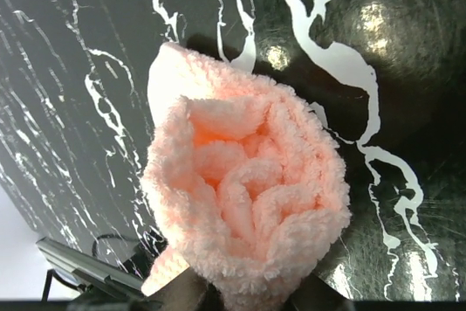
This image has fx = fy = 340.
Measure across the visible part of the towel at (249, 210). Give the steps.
Physical span ≈ 5.8 cm
Edges: (148, 202), (349, 219)
Span in pixels = √((349 − 148)² + (219 − 202)²) = 202 px
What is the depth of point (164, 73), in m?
0.15
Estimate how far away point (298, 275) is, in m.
0.09
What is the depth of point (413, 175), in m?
0.12
